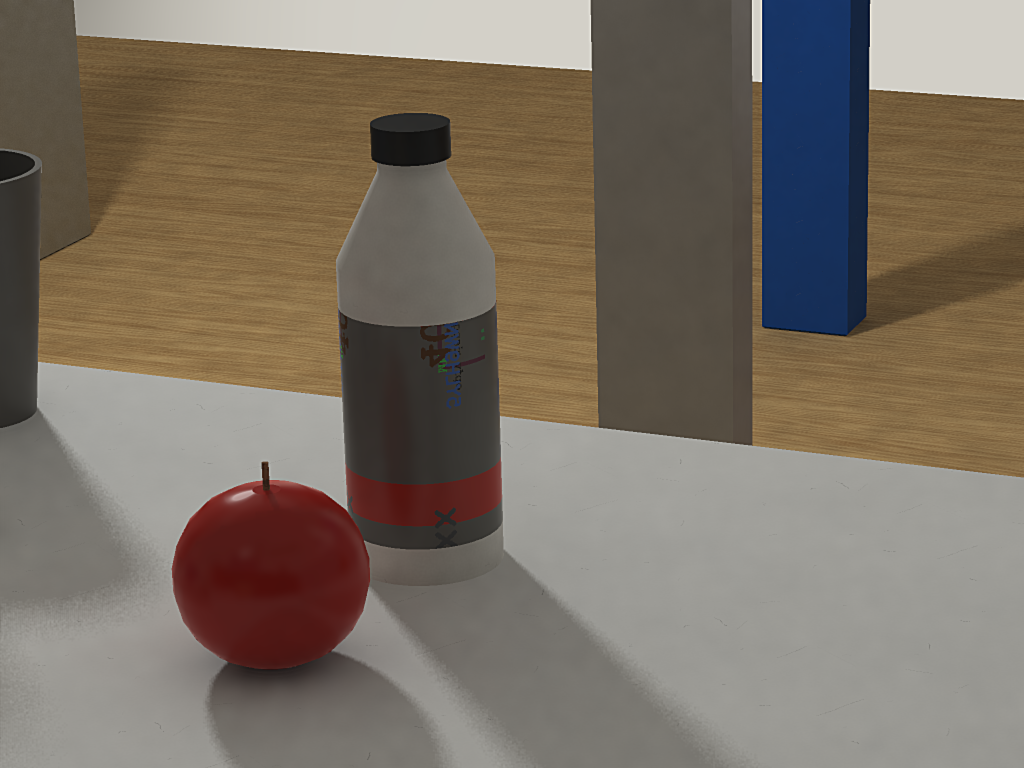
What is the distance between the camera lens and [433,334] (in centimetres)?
110.4

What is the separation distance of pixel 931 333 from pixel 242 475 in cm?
316.0

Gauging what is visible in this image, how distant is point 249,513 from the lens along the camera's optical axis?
1040 millimetres

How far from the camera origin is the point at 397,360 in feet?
3.631

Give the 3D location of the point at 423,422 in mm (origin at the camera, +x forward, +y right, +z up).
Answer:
(1114, -33, -14)

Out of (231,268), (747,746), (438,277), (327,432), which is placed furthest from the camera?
(231,268)

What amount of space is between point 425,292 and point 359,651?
0.134m

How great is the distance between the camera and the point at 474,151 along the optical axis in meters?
5.420

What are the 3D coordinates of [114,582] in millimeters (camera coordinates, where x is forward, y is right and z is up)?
(1147, -153, -76)

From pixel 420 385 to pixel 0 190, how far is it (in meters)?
0.266

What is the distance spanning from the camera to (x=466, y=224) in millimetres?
1110

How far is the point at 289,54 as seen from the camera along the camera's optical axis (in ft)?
20.487

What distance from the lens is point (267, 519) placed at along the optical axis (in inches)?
40.85

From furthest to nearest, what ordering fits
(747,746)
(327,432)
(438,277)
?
(327,432) → (438,277) → (747,746)

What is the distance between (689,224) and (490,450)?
187.9 cm

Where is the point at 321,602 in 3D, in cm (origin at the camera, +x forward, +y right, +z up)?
(103.7, -6.6, -7.6)

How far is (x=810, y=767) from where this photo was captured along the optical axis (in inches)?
38.55

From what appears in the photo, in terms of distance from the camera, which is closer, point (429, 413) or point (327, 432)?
point (429, 413)

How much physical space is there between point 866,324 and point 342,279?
130.62 inches

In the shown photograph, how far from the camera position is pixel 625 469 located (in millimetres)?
1250

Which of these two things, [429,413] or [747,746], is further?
[429,413]

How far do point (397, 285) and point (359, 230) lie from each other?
28 millimetres

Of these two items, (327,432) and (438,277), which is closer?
(438,277)
